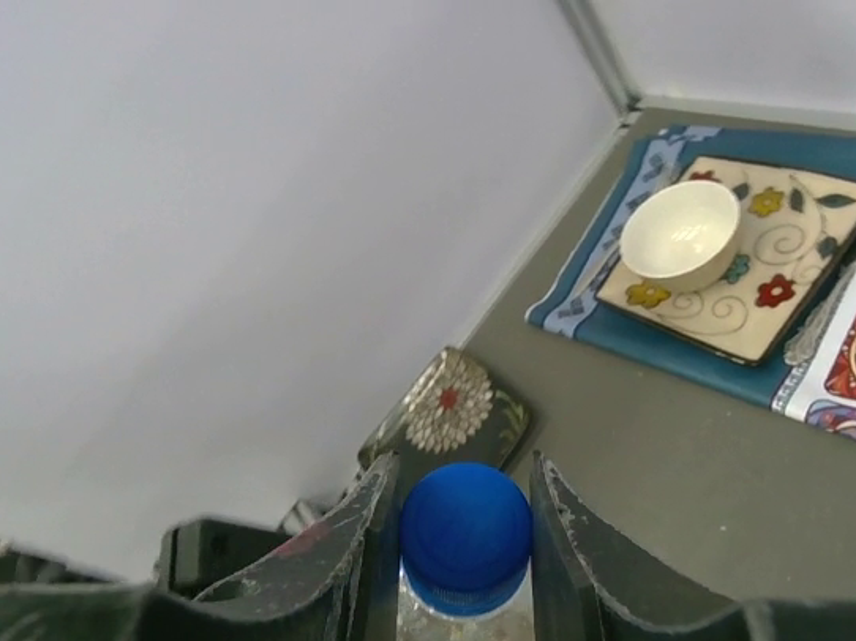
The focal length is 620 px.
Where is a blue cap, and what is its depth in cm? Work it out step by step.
Pixel: (465, 520)
Edges: (400, 539), (531, 539)
Span in pixels = 531 - 400 = 131 px
Physical span ≈ 2.0 cm
Distance from the camera = focal length × physical span / span in pixels = 620 × 2.0 / 131 = 9.5 cm
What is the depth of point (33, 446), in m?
0.619
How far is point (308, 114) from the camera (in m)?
0.648
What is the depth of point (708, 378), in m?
0.584
